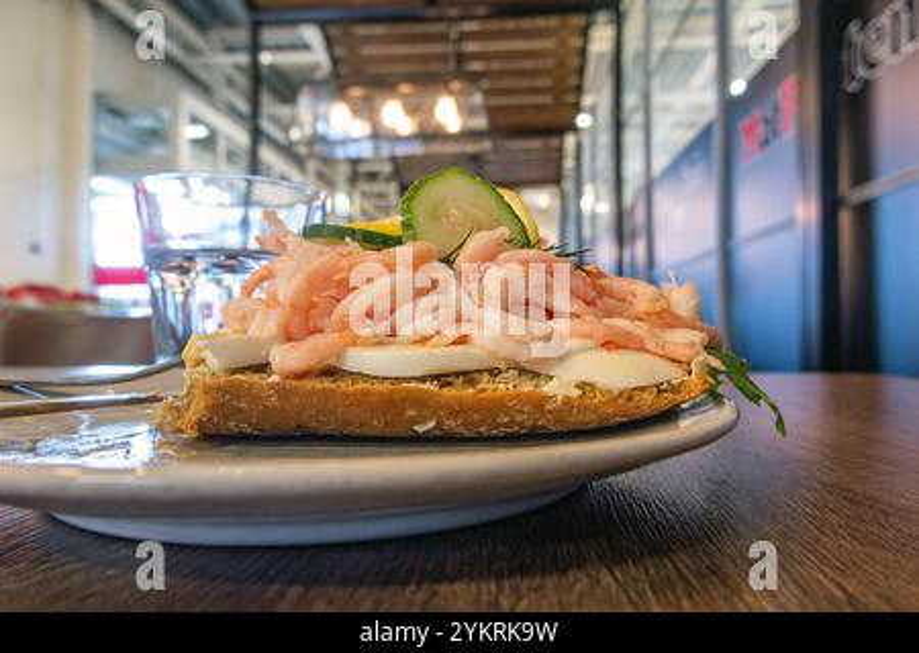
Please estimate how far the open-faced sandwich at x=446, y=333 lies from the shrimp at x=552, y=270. 1.6 in.
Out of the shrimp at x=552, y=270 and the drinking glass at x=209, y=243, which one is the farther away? The drinking glass.
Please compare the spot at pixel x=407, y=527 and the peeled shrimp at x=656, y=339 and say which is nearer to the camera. The spot at pixel x=407, y=527.
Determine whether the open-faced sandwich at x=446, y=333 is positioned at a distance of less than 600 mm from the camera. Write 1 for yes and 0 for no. 1
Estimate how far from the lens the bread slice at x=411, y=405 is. 12.0 in.
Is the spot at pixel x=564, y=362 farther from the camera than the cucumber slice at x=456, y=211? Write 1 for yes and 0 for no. 0
